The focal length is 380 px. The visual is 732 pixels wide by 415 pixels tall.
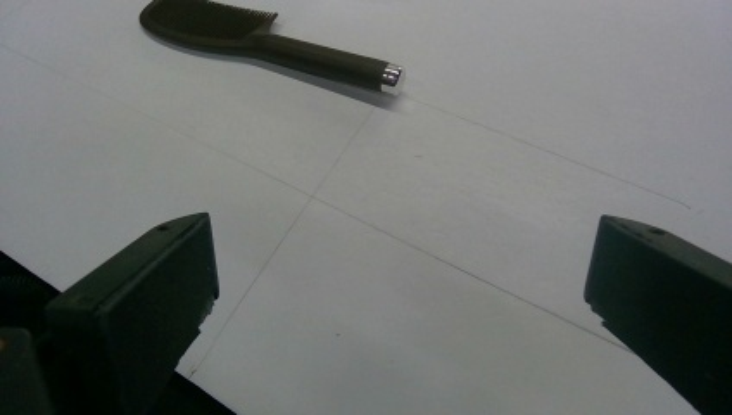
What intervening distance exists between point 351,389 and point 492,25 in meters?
0.260

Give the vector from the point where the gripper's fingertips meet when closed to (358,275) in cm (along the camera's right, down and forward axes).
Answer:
(-1.2, 2.6, 8.1)

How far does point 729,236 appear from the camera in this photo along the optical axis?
19.6 centimetres

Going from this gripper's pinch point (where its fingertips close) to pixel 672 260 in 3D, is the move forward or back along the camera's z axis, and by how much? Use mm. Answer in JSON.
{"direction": "back", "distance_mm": 41}

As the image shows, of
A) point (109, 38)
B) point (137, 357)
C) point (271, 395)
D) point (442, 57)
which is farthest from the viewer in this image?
point (109, 38)

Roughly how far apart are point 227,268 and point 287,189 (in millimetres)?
55

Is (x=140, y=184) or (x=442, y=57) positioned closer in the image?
(x=140, y=184)

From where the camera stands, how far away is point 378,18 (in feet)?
0.918

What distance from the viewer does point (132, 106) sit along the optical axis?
0.249m

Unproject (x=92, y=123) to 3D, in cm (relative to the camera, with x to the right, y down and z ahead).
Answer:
(-17.8, -5.5, 24.4)

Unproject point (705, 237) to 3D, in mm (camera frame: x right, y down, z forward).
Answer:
(179, 15, 195)

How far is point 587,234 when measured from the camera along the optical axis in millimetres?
199

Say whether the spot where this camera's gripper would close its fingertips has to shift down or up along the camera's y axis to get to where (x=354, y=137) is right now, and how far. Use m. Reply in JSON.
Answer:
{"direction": "up", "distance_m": 0.052}

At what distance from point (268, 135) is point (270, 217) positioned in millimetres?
57

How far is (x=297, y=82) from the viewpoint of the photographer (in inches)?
9.98

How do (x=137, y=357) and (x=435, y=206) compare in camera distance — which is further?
(x=435, y=206)

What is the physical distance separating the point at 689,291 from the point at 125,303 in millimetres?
99

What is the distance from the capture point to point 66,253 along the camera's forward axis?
0.668 feet

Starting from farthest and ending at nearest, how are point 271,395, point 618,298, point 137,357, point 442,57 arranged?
point 442,57 > point 271,395 > point 618,298 > point 137,357

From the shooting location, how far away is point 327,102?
244 mm

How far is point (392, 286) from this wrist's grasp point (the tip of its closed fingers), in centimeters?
8.4

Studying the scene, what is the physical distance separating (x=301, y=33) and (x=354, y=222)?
0.158 meters

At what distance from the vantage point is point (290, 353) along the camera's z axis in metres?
0.177

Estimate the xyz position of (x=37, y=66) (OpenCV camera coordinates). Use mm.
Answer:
(-236, -102, 269)

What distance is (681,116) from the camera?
23.1 centimetres

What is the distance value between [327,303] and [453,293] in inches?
2.49
